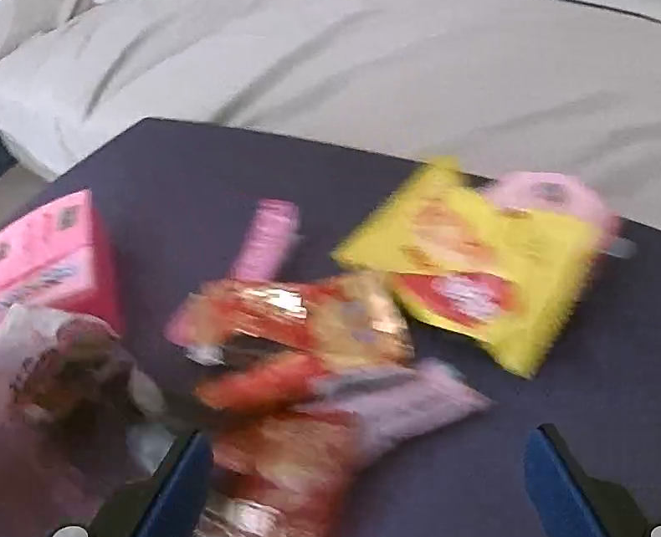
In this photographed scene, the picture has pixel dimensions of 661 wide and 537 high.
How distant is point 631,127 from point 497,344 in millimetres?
302

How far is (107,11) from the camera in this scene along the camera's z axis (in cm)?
128.0

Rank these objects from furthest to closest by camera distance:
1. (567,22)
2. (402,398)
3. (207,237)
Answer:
(567,22) > (207,237) > (402,398)

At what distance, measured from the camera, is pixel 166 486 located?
0.086 m

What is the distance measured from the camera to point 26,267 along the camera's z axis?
0.823 ft

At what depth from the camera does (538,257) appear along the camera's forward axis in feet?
0.640

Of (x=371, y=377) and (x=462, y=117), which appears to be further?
(x=462, y=117)

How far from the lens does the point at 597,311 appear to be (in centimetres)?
22.2

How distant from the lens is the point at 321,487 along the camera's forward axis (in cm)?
16.5

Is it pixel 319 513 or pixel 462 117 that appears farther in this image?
pixel 462 117

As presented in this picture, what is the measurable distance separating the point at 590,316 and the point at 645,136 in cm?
24.6

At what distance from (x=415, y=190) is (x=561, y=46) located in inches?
15.16

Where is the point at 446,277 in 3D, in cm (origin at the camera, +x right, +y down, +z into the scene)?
(5.2, 0.4, 22.8)

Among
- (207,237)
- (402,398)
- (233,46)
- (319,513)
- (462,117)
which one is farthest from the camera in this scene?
(233,46)

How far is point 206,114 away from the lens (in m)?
0.557

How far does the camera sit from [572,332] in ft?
0.709

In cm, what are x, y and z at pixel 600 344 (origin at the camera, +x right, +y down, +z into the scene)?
(12.0, 3.3, 20.8)

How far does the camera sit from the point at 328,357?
0.642 feet

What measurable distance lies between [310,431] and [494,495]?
0.236 ft

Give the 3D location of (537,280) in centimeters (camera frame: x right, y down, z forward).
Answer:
(8.1, 0.4, 19.3)

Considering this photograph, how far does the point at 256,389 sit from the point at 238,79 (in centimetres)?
50.2

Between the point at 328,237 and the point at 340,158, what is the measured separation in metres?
0.089

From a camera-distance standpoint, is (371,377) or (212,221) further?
(212,221)
